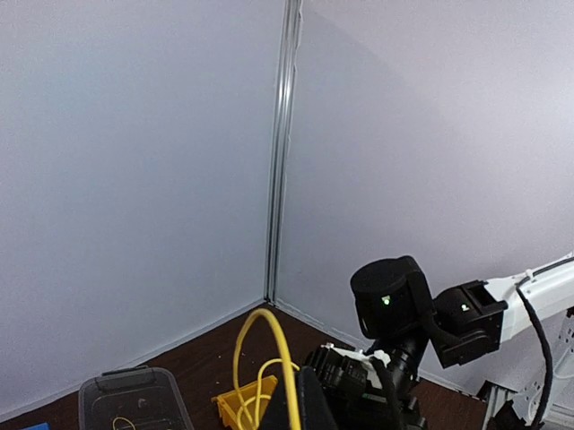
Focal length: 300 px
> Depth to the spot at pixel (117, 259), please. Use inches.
22
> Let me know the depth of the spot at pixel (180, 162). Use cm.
62
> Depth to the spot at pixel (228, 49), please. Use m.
0.62
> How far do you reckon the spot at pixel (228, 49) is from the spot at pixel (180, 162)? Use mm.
294
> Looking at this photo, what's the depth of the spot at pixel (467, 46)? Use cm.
50
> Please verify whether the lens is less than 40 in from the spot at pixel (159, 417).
yep
